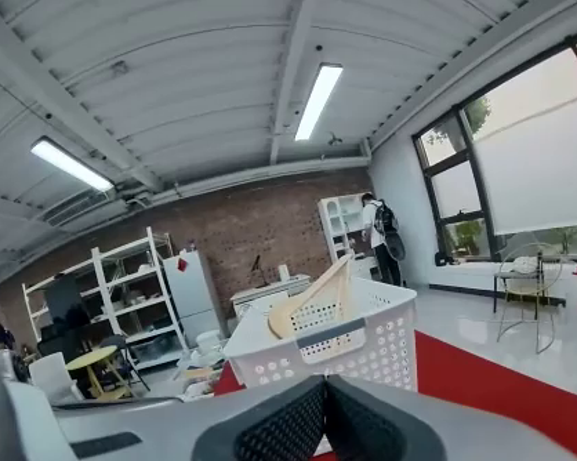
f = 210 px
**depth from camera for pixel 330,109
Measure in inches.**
I'd say 112.0 inches.

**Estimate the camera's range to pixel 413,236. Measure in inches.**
I'd estimate 131.1 inches.

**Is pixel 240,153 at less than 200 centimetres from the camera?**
no

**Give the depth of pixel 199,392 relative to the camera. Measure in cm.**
Somewhere near 153.2 centimetres.

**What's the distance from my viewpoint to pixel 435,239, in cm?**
Looks like 289.6 centimetres.

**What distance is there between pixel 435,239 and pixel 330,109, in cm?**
They're about 258.9 centimetres apart.

